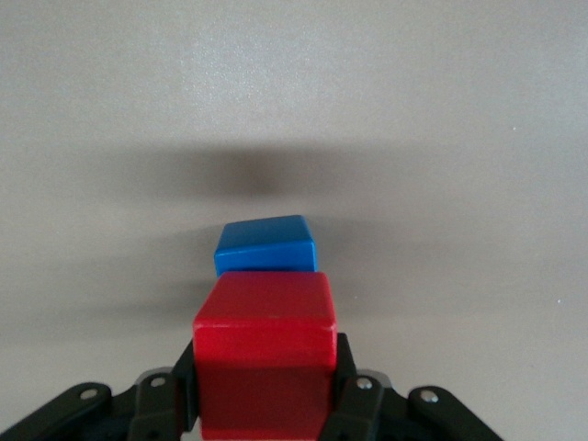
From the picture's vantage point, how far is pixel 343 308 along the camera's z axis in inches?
9.45

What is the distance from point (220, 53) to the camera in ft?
0.626

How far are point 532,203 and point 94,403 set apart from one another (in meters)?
0.258

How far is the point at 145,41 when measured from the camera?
0.186 meters

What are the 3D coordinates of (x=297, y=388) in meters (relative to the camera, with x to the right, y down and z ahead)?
(0.000, 0.060, 0.128)

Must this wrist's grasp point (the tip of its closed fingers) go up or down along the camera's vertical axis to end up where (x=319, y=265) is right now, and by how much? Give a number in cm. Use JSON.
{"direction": "up", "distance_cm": 3.1}

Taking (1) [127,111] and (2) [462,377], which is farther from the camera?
(2) [462,377]

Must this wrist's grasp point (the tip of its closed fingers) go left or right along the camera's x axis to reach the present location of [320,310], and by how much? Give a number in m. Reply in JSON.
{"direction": "right", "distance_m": 0.020}

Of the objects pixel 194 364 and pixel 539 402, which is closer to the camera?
pixel 194 364

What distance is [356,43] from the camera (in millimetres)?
195

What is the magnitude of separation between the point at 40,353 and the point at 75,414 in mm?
170

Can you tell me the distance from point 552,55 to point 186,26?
8.23 inches

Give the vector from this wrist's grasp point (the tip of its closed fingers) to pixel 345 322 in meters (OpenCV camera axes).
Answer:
(0.045, 0.009, 0.080)

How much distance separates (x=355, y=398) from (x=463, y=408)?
31mm

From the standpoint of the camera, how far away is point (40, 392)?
0.779 ft

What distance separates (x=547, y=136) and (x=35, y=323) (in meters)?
0.343

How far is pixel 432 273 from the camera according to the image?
23.9 centimetres

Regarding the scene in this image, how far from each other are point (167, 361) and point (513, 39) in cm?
29.3

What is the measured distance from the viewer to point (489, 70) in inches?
8.10

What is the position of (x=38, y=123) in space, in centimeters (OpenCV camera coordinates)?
(-14.1, -5.4, 19.2)

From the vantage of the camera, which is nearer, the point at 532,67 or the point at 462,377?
the point at 532,67

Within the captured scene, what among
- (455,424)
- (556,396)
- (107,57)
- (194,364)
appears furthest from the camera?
(556,396)

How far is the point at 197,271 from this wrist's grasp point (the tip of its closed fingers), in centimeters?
8.4

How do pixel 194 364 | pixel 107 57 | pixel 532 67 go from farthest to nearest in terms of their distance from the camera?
pixel 532 67 → pixel 107 57 → pixel 194 364

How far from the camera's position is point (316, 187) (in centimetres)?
21.6

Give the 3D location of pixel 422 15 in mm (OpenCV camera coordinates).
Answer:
(69, -114, 195)

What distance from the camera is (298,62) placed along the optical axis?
195 mm
